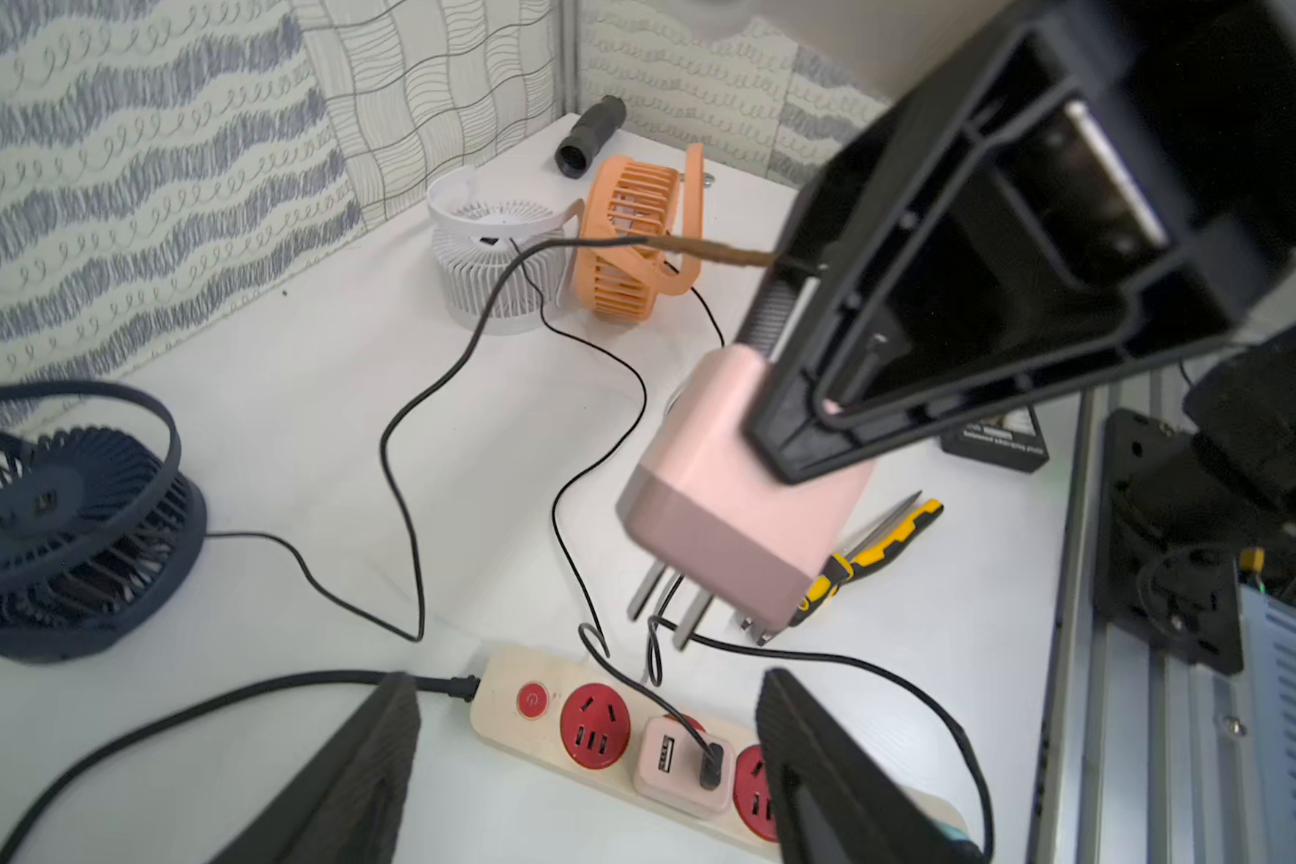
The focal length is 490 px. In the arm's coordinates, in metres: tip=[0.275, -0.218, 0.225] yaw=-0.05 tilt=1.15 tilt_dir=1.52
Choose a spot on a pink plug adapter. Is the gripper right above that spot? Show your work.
Pink plug adapter: at (673, 756)
Where the gripper would land: (594, 789)
Error right in the picture: about 0.040 m
Error up in the picture: about 0.012 m
Picture right, in the arm's axes = (cos(yaw), sin(yaw)) = (cos(-0.05), sin(-0.05)) = (0.999, -0.050)
Picture up, in the arm's axes = (-sin(yaw), cos(yaw)) = (0.050, 0.999)
Move = error right * picture right + error up * picture up = 0.040 * (0.999, -0.050) + 0.012 * (0.050, 0.999) = (0.041, 0.010) m
Target = tip + move = (0.275, -0.218) + (0.041, 0.010) = (0.316, -0.208) m
Distance to move = sqrt(0.041^2 + 0.010^2) = 0.042 m
Lined up (within 0.02 m)? 0.042 >= 0.02, so no
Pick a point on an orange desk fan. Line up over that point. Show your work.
Orange desk fan: at (620, 275)
Where the gripper would land: (594, 789)
Error right in the picture: about 0.025 m
Error up in the picture: about 0.334 m
Picture right, in the arm's axes = (cos(yaw), sin(yaw)) = (cos(-0.05), sin(-0.05)) = (0.999, -0.050)
Picture up, in the arm's axes = (-sin(yaw), cos(yaw)) = (0.050, 0.999)
Move = error right * picture right + error up * picture up = 0.025 * (0.999, -0.050) + 0.334 * (0.050, 0.999) = (0.042, 0.332) m
Target = tip + move = (0.275, -0.218) + (0.042, 0.332) = (0.317, 0.114) m
Distance to move = sqrt(0.042^2 + 0.332^2) = 0.335 m
Lined up before moving (within 0.02 m)? 0.335 >= 0.02, so no
